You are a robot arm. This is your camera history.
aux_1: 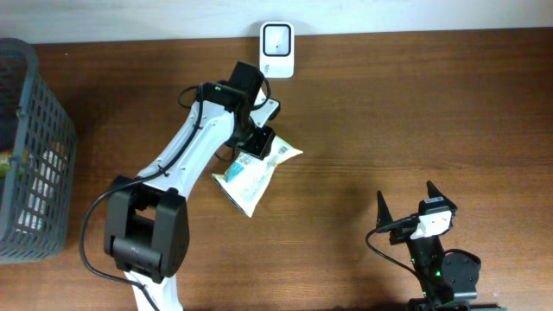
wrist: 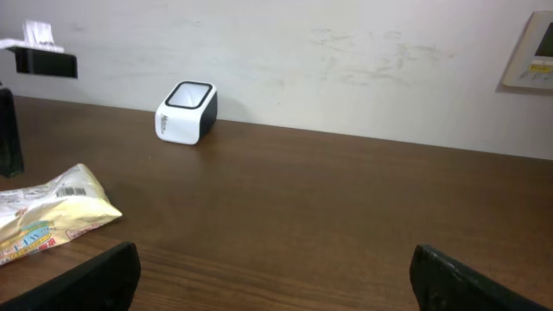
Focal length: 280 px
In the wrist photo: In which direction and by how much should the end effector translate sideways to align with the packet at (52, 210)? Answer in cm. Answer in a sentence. The sideways correction needed to align the end effector with the packet at (52, 210) is 24.1 cm left.
